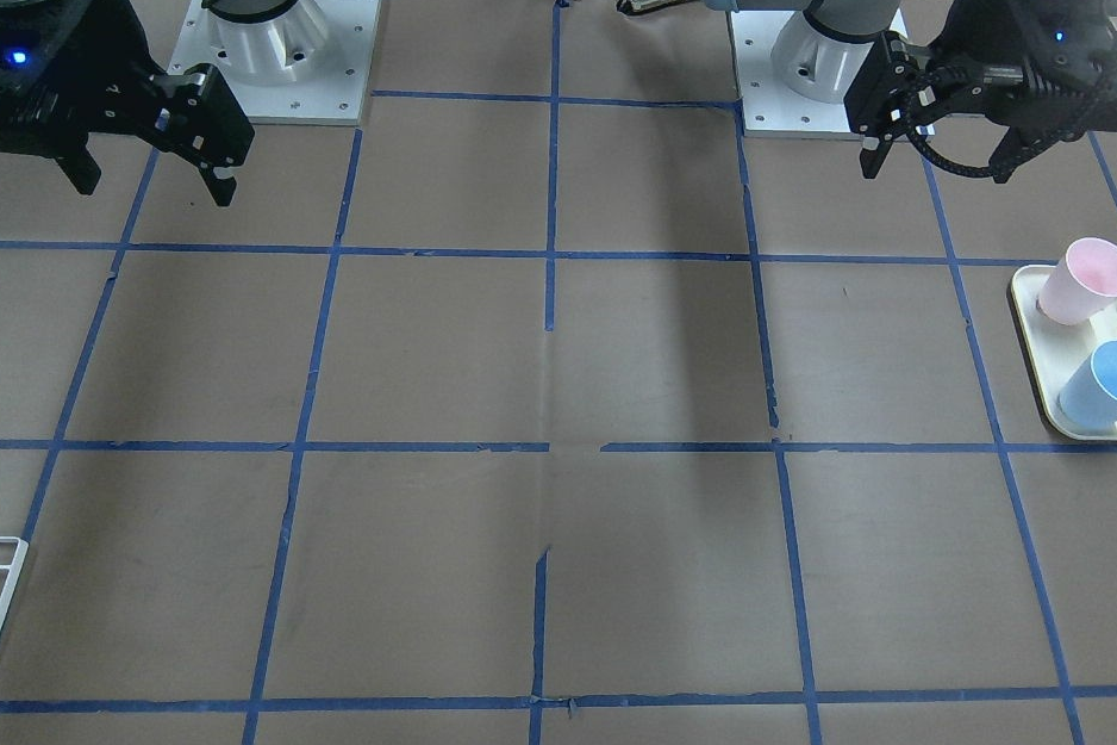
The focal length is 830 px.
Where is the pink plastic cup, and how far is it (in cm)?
(1091, 272), 93.8 cm
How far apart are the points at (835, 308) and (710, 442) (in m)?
0.226
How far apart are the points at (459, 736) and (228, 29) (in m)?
0.843
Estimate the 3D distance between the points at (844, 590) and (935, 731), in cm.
13.7
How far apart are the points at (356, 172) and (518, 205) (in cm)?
20.7
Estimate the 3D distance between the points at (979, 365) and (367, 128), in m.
0.787
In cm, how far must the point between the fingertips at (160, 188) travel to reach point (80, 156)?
4.9
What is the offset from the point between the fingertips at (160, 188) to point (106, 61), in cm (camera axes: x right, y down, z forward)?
3.7, -4.8, -12.0
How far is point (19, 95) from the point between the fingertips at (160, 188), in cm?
17.9
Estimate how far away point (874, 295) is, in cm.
96.3
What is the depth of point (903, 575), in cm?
80.5
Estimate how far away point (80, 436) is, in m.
0.833
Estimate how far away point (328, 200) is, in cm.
99.7
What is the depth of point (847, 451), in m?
0.866
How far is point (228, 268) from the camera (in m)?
0.943
